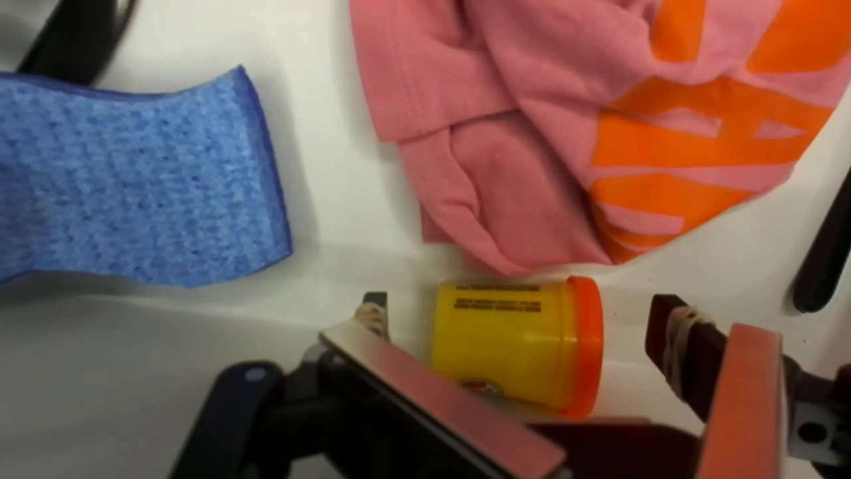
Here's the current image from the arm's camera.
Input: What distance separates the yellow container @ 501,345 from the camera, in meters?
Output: 0.166
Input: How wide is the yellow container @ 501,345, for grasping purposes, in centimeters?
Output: 5.7
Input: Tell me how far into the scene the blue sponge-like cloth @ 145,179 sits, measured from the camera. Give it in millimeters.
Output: 155
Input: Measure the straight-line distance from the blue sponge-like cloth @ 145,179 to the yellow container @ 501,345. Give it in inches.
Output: 5.0
